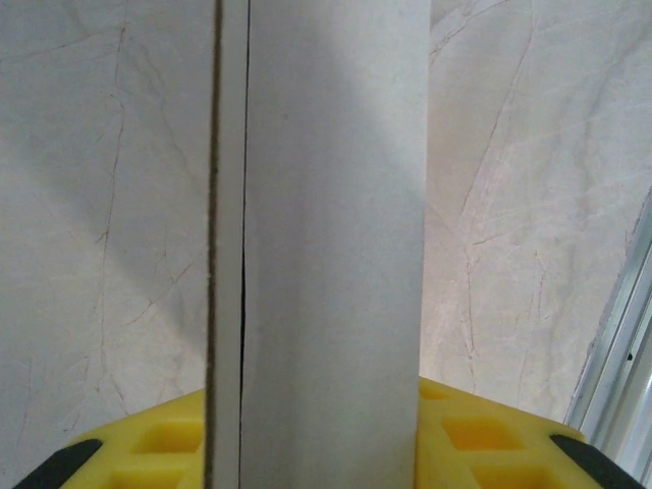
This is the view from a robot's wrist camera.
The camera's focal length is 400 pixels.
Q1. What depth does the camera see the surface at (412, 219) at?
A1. roughly 68 mm

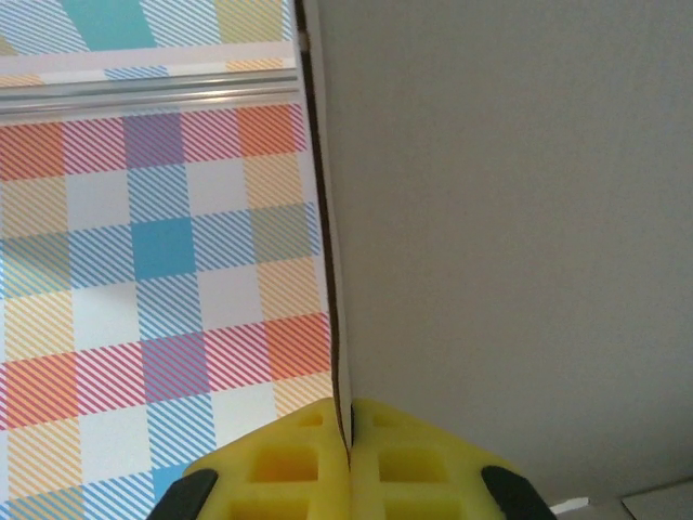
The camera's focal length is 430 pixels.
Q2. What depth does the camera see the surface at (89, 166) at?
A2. roughly 640 mm

